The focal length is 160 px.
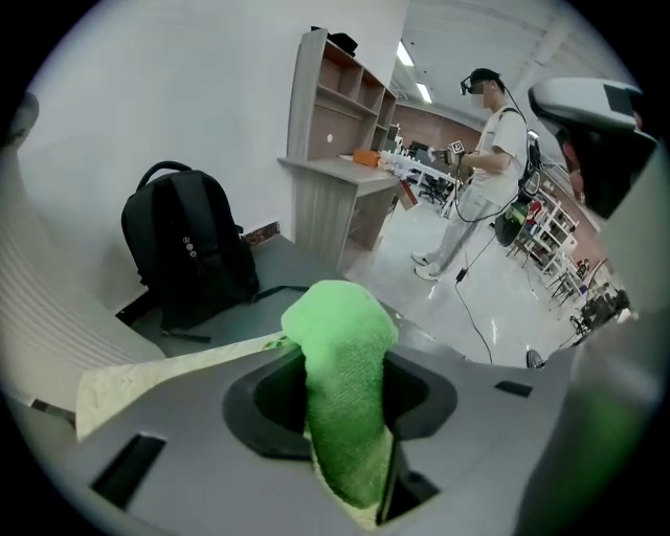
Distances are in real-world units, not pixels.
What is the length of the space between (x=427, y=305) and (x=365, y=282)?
0.538 metres

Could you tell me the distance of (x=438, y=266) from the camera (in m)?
1.202

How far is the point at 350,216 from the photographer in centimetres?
67.0

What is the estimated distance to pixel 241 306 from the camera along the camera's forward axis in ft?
1.797

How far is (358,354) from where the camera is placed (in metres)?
0.083

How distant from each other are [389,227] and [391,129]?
7.245 ft

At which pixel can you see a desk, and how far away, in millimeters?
(340, 173), 547 millimeters

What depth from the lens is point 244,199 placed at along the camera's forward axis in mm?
621

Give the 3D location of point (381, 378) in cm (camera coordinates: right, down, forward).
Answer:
(2.8, 6.8, 8.2)

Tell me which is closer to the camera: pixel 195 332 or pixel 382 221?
pixel 195 332

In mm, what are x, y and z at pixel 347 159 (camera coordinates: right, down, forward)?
(78, -688, 898)

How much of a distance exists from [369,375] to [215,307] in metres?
0.625

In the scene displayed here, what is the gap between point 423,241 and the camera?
183.6 centimetres

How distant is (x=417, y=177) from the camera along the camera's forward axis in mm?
4183

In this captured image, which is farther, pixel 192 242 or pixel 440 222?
pixel 440 222

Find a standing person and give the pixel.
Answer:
[476,173]

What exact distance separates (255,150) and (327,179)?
33.0 centimetres

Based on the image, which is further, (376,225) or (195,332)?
(376,225)

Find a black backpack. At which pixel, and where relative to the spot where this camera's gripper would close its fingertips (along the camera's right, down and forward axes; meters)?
(188, 258), offset (-0.475, -0.081, 0.289)

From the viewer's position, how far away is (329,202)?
2.288 feet
